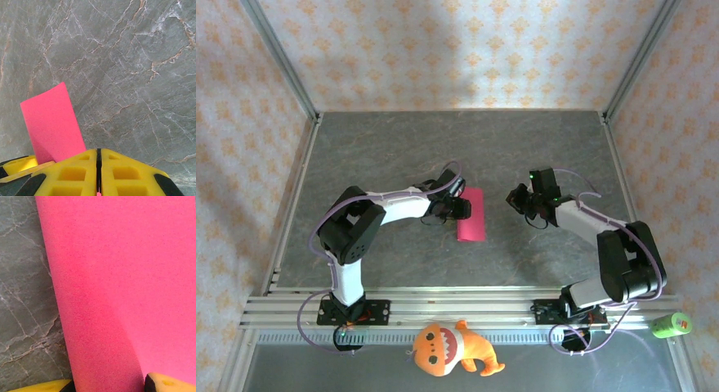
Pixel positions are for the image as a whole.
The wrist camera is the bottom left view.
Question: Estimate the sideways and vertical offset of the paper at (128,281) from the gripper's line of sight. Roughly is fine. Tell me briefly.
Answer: 0.01 meters to the right and 0.04 meters up.

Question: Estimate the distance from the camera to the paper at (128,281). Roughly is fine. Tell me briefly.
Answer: Close to 0.09 meters.

